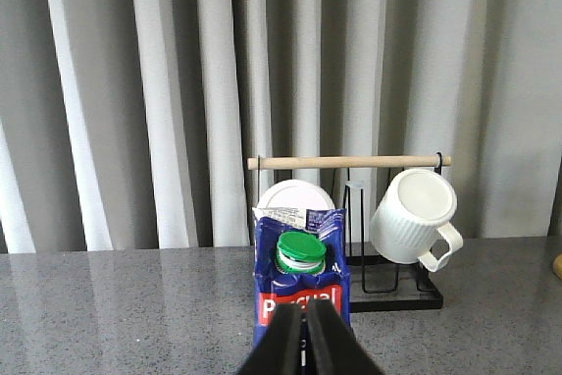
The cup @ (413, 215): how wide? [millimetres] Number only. 98
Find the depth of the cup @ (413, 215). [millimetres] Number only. 518
